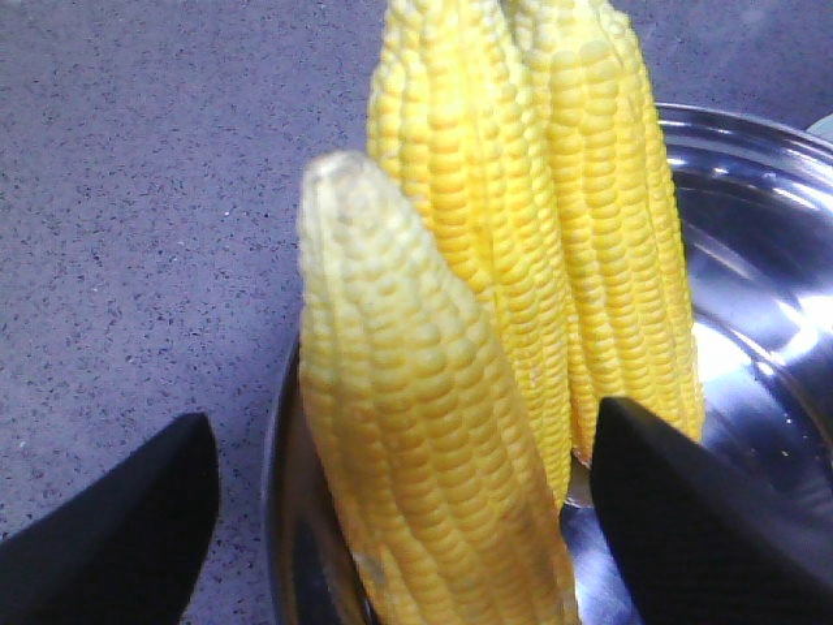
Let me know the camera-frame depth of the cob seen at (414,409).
11.7 cm.
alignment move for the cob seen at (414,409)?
Right 0.2 cm, up 0.8 cm.
